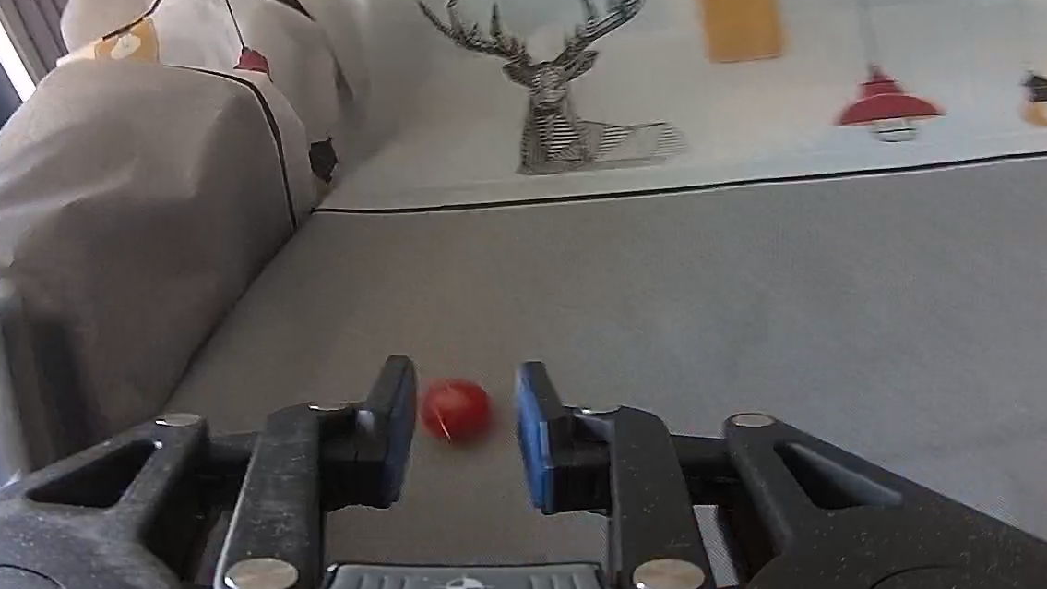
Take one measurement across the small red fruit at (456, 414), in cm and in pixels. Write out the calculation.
Actual size ≈ 3.3 cm
Endpoints: (456, 378), (456, 446)
Size in the image = 446 − 378 = 68 px
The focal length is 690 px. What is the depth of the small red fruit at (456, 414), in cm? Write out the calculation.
Depth = focal length × actual size ÷ size in the image = 690 × 3.3 ÷ 68 = 33.5 cm
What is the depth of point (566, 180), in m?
0.49
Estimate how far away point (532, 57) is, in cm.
54.9
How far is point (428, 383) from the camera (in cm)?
36.9
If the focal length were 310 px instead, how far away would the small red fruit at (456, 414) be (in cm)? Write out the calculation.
Depth = focal length × actual size ÷ size in the image = 310 × 3.3 ÷ 68 = 15.0 cm
